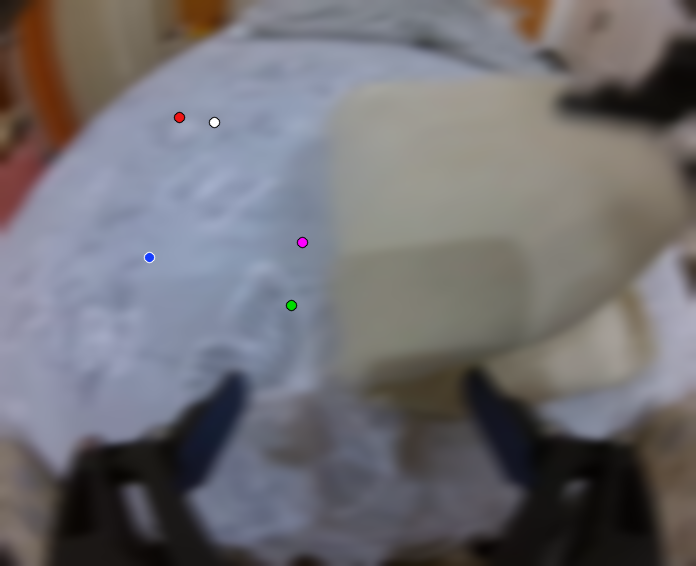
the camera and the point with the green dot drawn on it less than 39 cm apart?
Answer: yes
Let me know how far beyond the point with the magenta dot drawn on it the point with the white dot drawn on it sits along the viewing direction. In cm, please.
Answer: 9.6
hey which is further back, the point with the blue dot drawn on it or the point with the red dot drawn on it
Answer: point with the red dot drawn on it
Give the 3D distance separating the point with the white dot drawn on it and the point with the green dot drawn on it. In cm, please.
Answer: 29.8
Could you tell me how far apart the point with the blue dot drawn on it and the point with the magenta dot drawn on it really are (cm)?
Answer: 13.1
